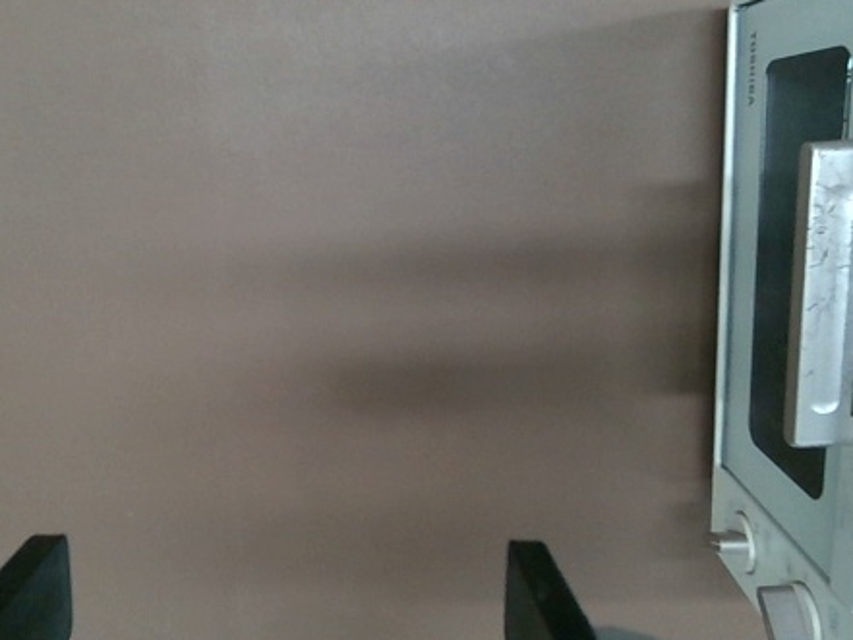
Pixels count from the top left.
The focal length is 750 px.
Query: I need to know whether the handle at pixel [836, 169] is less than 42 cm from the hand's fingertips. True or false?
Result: True
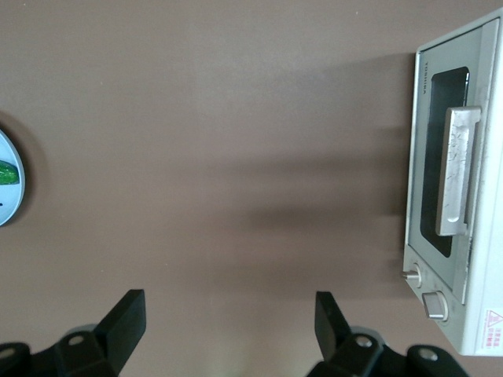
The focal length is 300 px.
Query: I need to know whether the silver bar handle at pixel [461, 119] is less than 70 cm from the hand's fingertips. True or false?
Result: True
